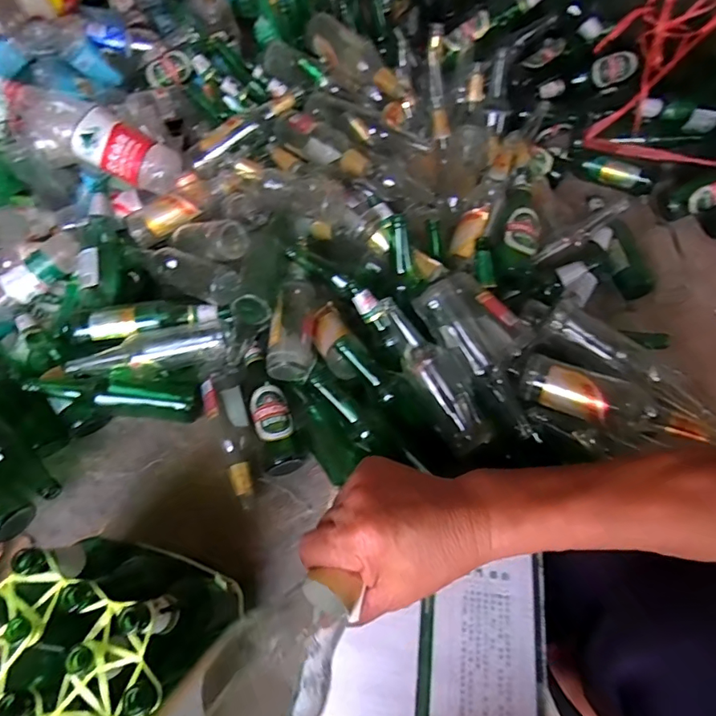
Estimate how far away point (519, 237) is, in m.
0.84
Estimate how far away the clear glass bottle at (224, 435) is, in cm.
79.4
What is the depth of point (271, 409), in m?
0.77
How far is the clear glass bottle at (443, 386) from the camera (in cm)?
73.7
